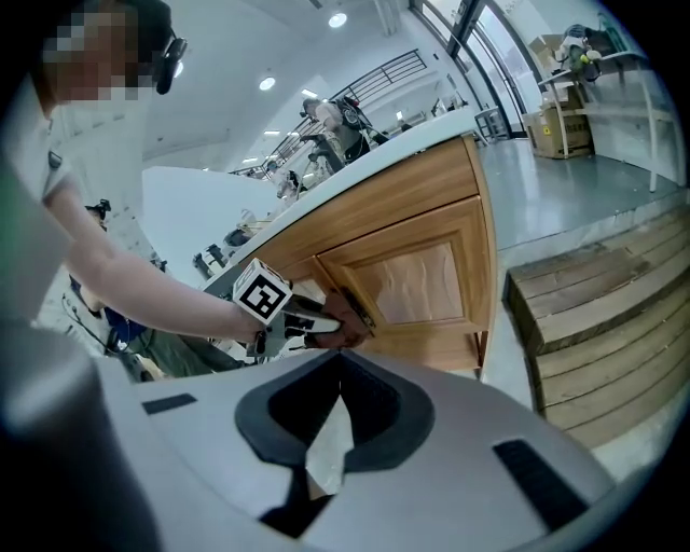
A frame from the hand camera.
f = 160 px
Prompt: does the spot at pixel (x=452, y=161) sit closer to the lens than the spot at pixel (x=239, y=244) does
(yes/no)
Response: yes

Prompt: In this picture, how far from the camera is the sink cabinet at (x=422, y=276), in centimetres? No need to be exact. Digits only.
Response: 26

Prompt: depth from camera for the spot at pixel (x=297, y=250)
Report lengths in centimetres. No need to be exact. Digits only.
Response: 32

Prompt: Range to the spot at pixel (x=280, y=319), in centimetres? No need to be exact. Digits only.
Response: 24

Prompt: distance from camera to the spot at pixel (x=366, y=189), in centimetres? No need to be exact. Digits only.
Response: 21

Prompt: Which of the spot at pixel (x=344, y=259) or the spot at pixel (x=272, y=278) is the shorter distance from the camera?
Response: spot at pixel (x=272, y=278)

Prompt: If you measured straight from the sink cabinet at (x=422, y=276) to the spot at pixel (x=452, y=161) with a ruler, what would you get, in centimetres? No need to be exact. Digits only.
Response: 18

